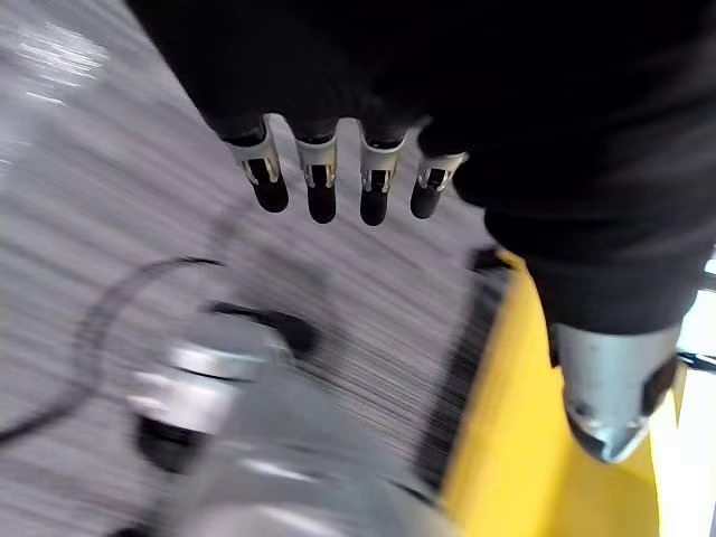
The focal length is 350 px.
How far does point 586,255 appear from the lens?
0.08 m

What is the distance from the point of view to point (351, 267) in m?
0.61

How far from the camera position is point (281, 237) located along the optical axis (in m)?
0.59

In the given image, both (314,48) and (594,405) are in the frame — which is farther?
(594,405)

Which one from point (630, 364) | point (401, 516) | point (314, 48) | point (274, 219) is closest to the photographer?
point (314, 48)

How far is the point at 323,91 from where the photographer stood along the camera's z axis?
0.07 meters

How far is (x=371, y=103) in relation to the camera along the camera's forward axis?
73 mm

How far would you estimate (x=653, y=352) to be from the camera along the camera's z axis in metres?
0.10

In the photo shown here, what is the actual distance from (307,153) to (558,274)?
0.12 metres

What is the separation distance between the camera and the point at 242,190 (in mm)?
578

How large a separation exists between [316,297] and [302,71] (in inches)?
21.15

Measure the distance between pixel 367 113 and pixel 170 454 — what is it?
0.942 ft

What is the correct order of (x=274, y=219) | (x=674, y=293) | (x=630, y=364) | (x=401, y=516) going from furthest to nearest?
(x=274, y=219), (x=401, y=516), (x=630, y=364), (x=674, y=293)

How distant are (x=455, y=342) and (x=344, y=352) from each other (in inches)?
8.55

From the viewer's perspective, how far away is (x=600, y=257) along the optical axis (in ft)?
0.25

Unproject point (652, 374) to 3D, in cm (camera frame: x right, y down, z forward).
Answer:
(8.9, 2.8, 10.7)

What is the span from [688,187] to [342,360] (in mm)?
577

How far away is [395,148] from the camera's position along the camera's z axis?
0.490 ft

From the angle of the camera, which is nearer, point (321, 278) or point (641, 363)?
point (641, 363)

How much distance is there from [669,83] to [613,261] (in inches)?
1.93

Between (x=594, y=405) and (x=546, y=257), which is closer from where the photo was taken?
(x=546, y=257)

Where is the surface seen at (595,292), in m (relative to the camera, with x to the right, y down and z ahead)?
(0.057, 0.002, 0.086)

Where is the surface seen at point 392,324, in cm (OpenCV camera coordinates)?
(4.7, 7.2, 62.6)
